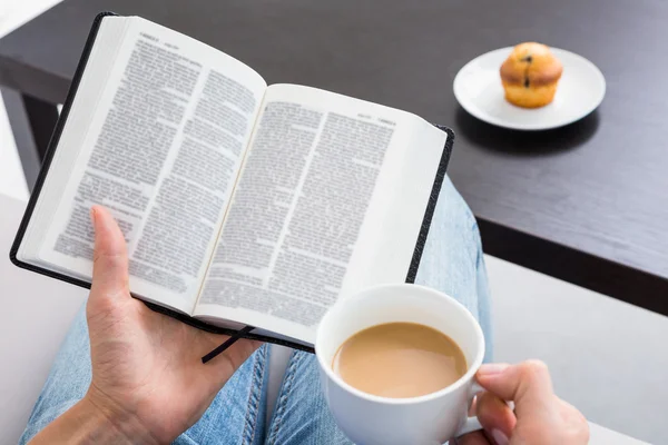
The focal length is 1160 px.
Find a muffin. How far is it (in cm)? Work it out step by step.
Location: (530, 76)
Opposite edges: (523, 107), (537, 43)
Size in pixels = √((537 - 523)² + (107 - 43)²) = 66 px
Actual size ≈ 6.1 cm
Depth = focal length · actual size / size in pixels = 1160 · 6.1 / 66 = 107.2 cm
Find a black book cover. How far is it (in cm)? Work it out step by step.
Location: (163, 309)
Opposite edges: (36, 183), (423, 246)
Size in pixels = √((423 - 36)² + (246 - 183)²) = 392 px
Actual size ≈ 29.8 cm
Depth = focal length · actual size / size in pixels = 1160 · 29.8 / 392 = 88.2 cm
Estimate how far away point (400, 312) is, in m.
0.77
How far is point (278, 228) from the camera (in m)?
0.87
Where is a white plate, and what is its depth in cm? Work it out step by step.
Location: (510, 116)
Opposite edges: (454, 91), (605, 92)
Size in pixels = √((605 - 454)² + (92 - 91)²) = 151 px
Actual size ≈ 14.6 cm
Depth = focal length · actual size / size in pixels = 1160 · 14.6 / 151 = 112.2 cm
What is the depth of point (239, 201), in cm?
88.6
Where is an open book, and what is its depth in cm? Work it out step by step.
Location: (231, 184)
Opposite edges: (50, 147), (428, 224)
Size in pixels = √((428 - 50)² + (224 - 147)²) = 386 px
Actual size ≈ 29.1 cm
Depth = focal length · actual size / size in pixels = 1160 · 29.1 / 386 = 87.5 cm
